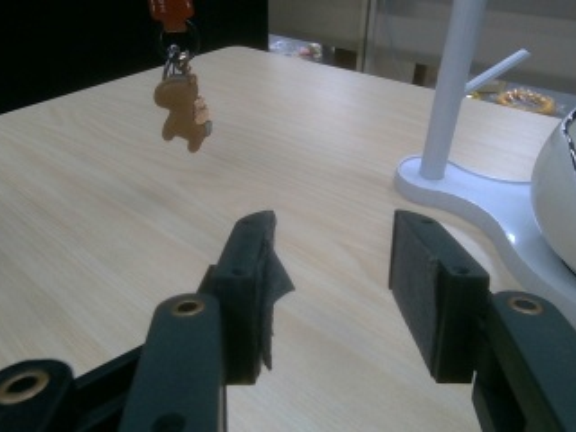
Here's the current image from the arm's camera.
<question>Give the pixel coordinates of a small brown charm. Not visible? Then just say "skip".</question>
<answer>(184,116)</answer>
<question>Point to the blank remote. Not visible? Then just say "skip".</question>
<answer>skip</answer>
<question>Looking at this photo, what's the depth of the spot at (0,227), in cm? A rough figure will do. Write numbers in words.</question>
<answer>thirty centimetres</answer>
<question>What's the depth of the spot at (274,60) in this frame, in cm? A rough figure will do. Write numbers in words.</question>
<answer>sixty-one centimetres</answer>
